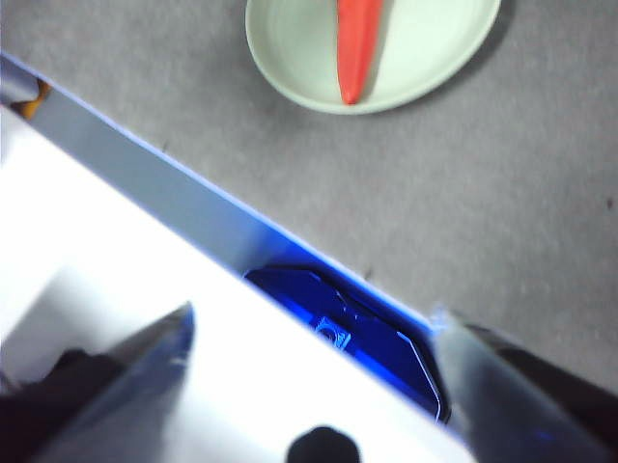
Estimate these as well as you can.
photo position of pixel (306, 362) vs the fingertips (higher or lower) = lower
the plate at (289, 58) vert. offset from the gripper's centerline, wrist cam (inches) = up by 2.9
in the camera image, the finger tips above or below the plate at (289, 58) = below
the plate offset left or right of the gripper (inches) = left by 0.9
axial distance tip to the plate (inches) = 11.2
